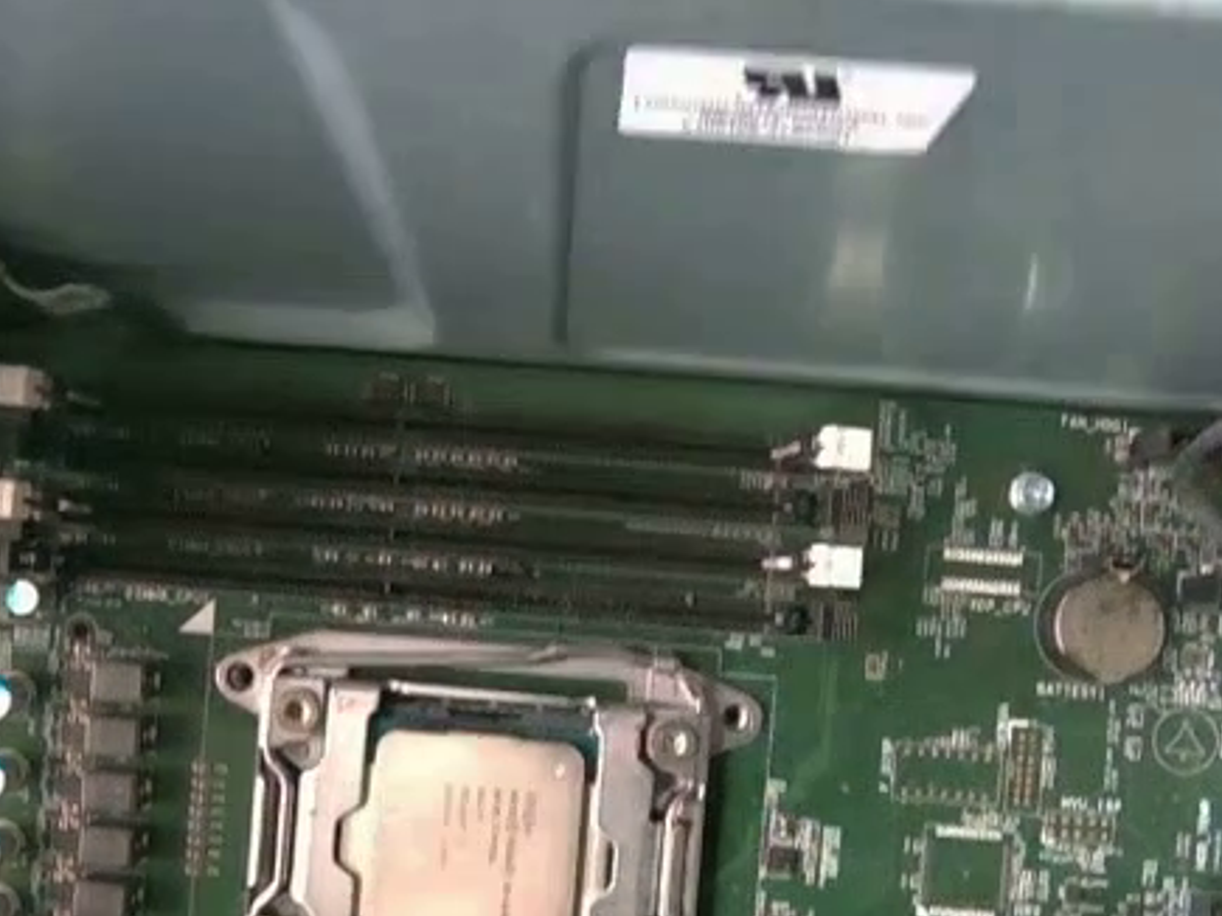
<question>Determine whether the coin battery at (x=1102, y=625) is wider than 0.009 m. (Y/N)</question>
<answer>Y.</answer>
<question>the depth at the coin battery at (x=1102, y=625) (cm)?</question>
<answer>Approx. 20.5 cm.</answer>
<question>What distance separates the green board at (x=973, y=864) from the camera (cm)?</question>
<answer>Approx. 21.1 cm.</answer>
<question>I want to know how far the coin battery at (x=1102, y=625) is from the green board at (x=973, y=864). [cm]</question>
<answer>Approx. 5.1 cm.</answer>
